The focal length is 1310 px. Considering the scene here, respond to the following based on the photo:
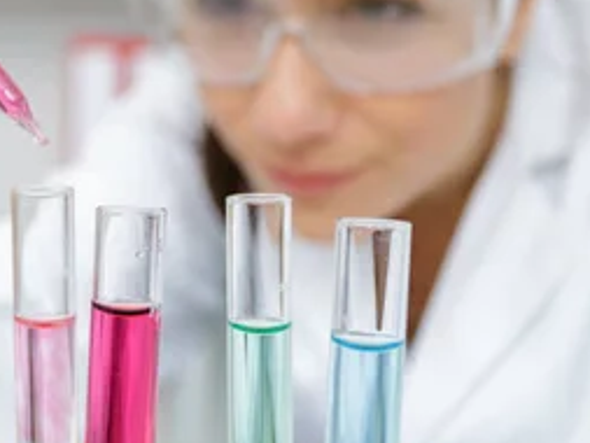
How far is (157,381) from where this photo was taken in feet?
1.28

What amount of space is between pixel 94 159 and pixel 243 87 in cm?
21

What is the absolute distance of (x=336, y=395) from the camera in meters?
0.38

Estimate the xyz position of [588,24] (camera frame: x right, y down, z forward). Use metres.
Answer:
(0.22, -0.15, 1.02)

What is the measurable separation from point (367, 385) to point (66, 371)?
0.10 meters

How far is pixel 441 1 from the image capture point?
2.73 ft

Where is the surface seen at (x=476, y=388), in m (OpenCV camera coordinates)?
(0.12, 0.11, 0.89)

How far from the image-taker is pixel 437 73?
84 cm

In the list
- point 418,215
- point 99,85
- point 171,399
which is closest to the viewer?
point 171,399

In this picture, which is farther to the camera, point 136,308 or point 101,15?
point 101,15

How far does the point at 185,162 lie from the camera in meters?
1.01

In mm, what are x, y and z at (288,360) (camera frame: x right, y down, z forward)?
(-2, 42, 400)

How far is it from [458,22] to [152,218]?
51cm

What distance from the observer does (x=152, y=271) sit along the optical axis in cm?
37

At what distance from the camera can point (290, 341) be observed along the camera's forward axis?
15.7 inches

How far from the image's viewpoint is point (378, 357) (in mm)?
369

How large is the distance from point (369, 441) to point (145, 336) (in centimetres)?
7

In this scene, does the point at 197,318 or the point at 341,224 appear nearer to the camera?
the point at 341,224

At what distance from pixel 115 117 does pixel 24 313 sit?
0.68m

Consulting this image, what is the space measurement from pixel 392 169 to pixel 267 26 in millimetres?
124

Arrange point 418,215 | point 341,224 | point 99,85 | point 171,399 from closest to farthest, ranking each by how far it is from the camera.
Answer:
point 341,224 < point 171,399 < point 418,215 < point 99,85

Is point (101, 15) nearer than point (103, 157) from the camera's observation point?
No

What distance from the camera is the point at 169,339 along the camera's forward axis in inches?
39.0
